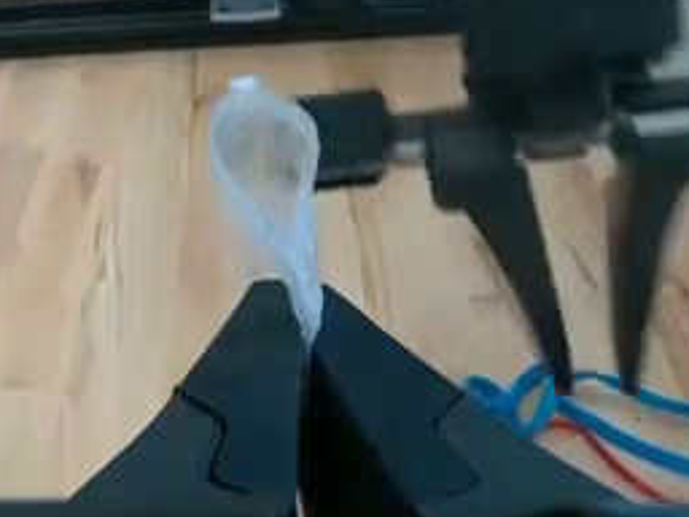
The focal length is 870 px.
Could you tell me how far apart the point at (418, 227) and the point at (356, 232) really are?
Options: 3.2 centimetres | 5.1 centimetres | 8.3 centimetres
3.2 centimetres
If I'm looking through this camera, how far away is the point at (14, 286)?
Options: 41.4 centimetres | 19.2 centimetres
41.4 centimetres
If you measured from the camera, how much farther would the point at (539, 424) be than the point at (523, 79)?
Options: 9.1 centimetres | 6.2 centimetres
9.1 centimetres
